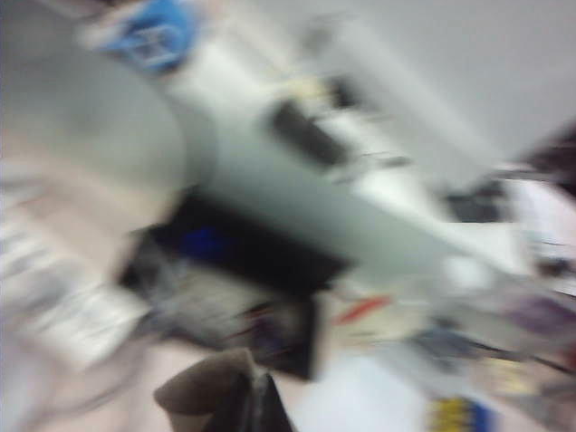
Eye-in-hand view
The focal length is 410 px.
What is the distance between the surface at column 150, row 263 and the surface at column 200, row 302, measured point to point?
The distance is about 7.1 cm.
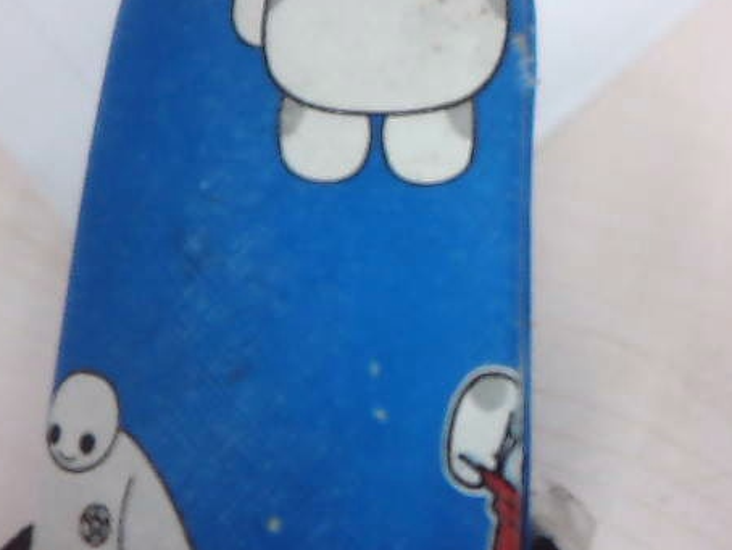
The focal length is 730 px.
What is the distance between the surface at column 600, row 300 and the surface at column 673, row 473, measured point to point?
The distance is about 3.9 cm.
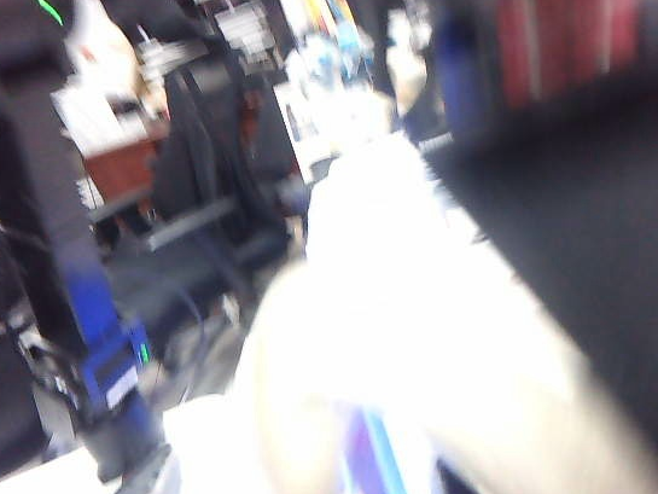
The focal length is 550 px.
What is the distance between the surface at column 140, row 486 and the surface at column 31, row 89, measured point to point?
The distance is about 30.6 cm.
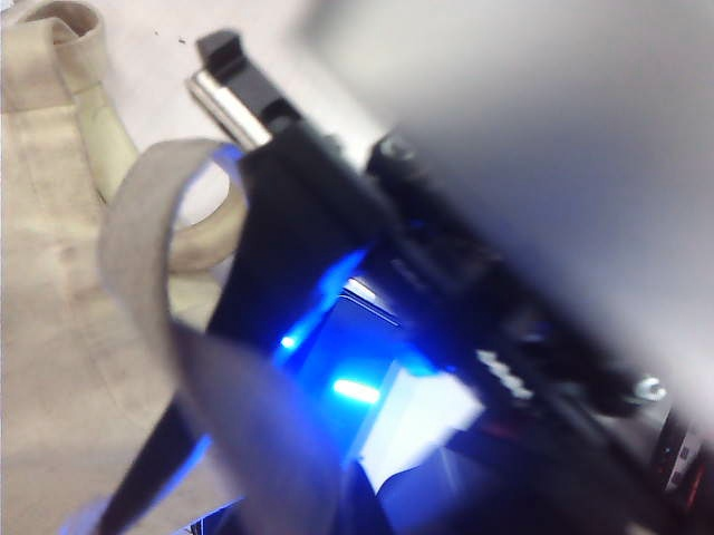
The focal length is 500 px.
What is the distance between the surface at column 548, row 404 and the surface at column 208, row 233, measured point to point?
The distance is about 22.8 cm.
